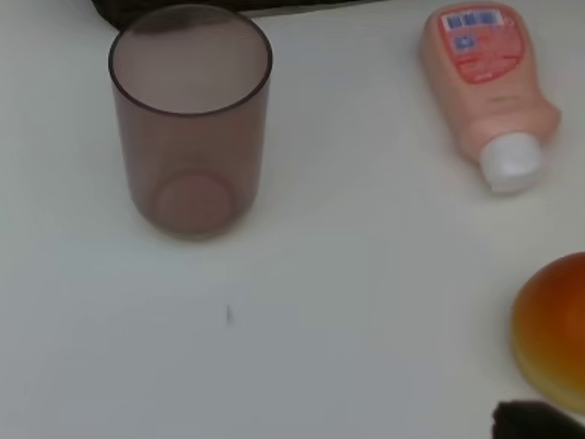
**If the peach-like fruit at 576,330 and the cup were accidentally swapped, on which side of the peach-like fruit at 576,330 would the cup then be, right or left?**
right

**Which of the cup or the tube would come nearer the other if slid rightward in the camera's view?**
the cup

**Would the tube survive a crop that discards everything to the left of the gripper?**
yes

